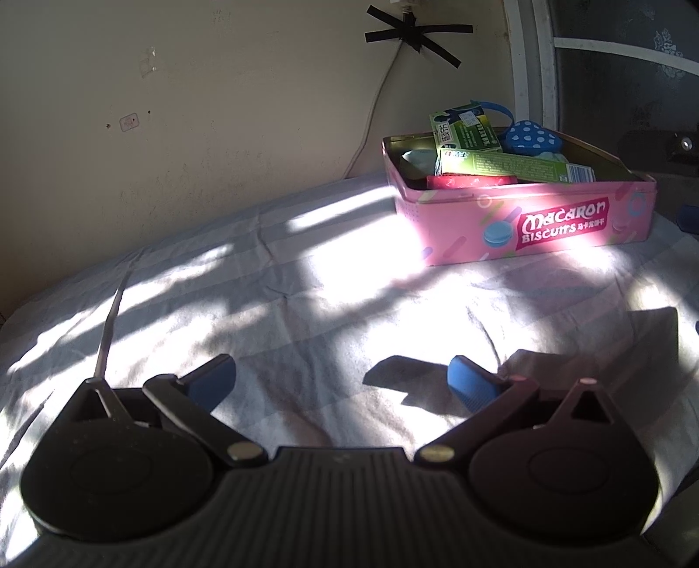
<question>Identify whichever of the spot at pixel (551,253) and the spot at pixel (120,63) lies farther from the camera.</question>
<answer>The spot at pixel (120,63), by depth.</answer>
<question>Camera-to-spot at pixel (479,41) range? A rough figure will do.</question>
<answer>I'd say 48 centimetres.</answer>
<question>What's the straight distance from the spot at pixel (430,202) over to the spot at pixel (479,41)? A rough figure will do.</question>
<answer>I get 53 centimetres.</answer>
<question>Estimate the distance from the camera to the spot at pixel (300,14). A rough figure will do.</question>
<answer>About 39 centimetres from the camera.</answer>
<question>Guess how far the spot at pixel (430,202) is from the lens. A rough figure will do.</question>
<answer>Approximately 25 centimetres.</answer>
